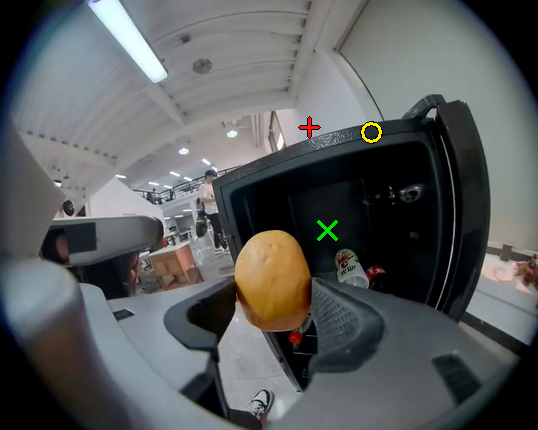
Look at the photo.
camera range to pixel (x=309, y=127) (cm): 187.5
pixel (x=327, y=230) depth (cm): 47.2
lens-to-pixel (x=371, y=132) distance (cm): 12.4
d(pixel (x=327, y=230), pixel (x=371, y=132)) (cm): 39.4
